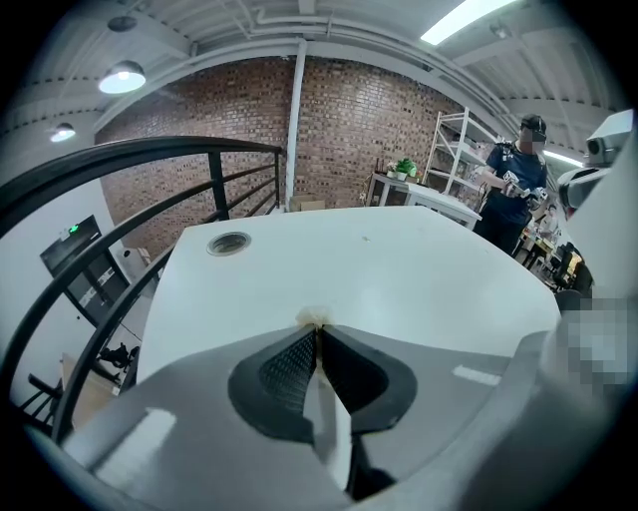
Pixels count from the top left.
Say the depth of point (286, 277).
Approx. 168 mm

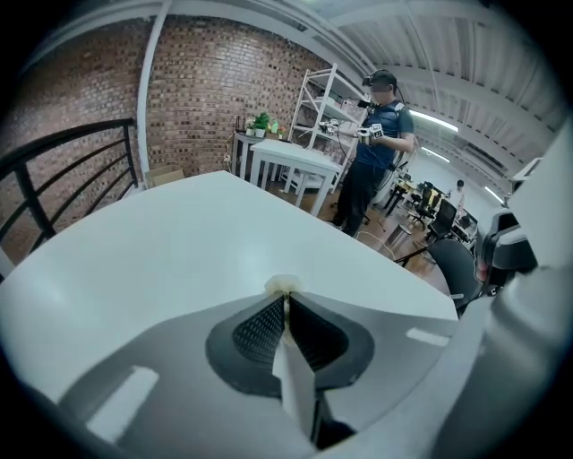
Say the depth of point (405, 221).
Approx. 2828 mm

